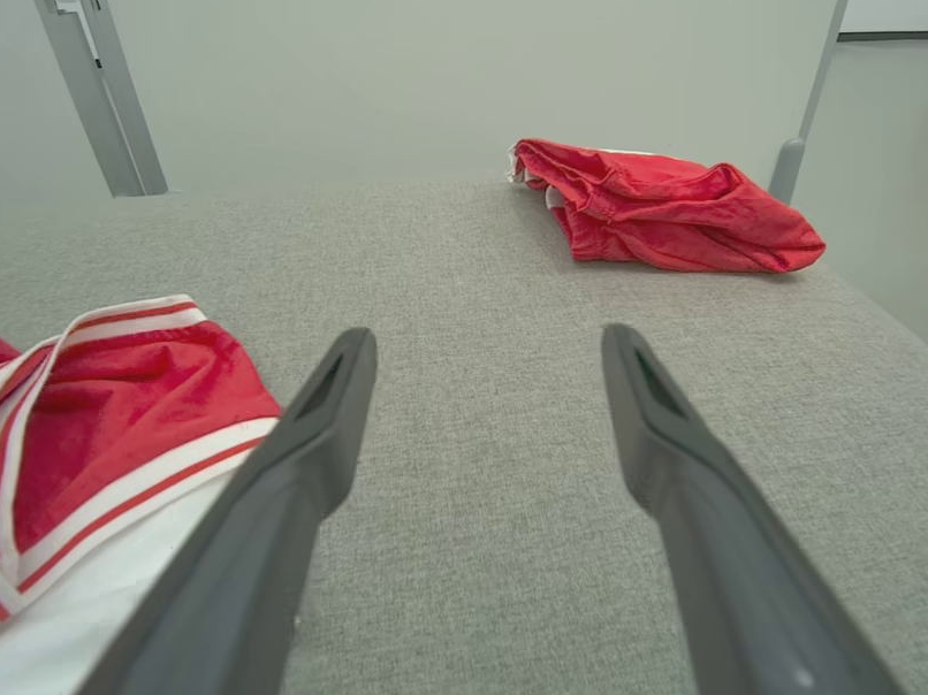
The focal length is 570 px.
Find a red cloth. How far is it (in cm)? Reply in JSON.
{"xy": [669, 212], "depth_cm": 31.1}
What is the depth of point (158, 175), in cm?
75.8
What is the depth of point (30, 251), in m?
0.355
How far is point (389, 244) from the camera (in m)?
0.357
